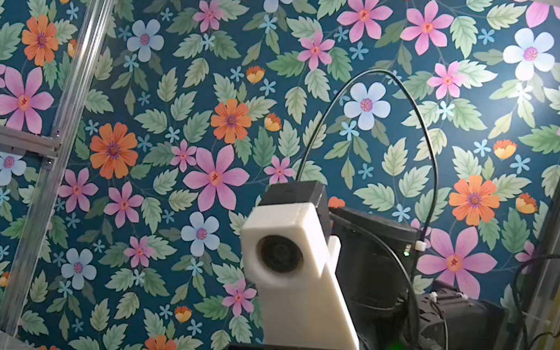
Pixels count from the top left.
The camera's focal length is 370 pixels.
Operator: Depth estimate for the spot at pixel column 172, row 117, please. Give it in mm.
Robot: Approximately 814 mm
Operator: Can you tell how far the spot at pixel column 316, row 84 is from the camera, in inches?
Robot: Approximately 30.6 in
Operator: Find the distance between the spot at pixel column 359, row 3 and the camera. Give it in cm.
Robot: Approximately 78.3 cm
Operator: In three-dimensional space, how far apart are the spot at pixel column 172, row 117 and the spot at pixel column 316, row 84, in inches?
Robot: Approximately 12.4 in
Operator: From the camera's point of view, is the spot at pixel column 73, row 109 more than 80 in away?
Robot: No
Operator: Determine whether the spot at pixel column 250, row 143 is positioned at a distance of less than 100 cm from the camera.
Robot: Yes
